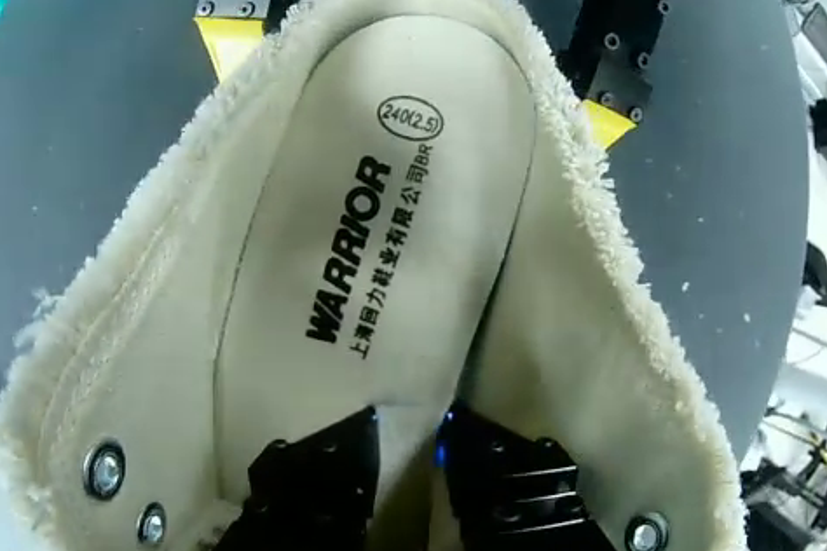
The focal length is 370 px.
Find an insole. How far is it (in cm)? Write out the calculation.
Position in the image: (395, 185)
Edge pixels: (244, 247), (480, 315)
Apparent span = √((480 - 244)² + (315 - 247)²) = 246 px
Real span ≈ 6.4 cm
Depth = focal length · real span / apparent span = 370 · 6.4 / 246 = 9.6 cm
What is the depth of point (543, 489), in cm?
6.7
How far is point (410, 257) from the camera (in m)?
0.093
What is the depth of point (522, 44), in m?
0.075
